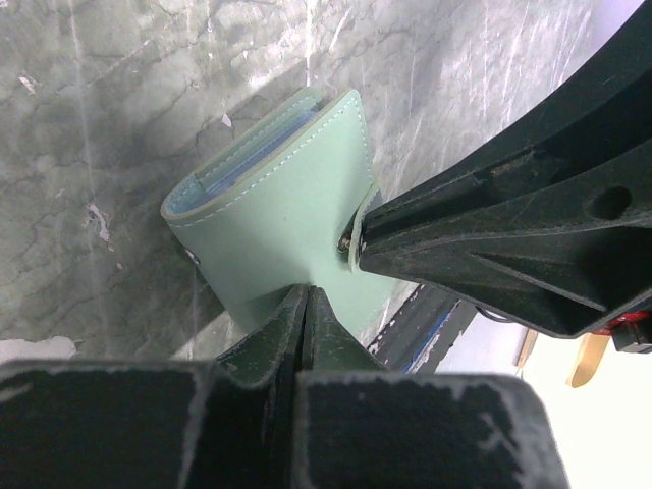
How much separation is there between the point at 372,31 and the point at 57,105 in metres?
0.125

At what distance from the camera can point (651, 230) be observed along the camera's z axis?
0.354 ft

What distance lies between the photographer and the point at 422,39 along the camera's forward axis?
7.68 inches

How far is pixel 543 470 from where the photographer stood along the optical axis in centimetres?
2.9

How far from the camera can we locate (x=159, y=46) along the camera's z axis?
0.340 feet

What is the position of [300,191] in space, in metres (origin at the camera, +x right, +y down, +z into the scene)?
(-0.008, -0.018, 0.129)

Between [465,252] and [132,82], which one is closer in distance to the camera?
[132,82]

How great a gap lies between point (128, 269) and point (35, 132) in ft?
0.139

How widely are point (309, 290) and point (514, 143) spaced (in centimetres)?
8.3

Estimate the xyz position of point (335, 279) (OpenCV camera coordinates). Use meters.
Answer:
(0.004, 0.013, 0.161)

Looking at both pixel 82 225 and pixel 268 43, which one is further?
pixel 268 43

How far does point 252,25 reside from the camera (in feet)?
0.401

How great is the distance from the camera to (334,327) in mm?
102

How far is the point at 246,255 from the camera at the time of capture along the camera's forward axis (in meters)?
0.123

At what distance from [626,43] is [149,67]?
12.6 cm

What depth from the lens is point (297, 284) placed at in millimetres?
144

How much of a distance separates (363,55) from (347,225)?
0.238ft

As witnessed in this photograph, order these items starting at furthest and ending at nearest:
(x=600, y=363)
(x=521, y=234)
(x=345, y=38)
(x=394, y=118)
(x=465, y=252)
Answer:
1. (x=600, y=363)
2. (x=394, y=118)
3. (x=345, y=38)
4. (x=465, y=252)
5. (x=521, y=234)

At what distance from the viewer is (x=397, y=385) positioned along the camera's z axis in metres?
0.033

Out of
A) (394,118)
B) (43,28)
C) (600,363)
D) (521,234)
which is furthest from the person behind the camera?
(600,363)

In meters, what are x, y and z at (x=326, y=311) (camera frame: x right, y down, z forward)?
(0.000, 0.019, 0.117)

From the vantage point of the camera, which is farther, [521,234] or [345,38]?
[345,38]
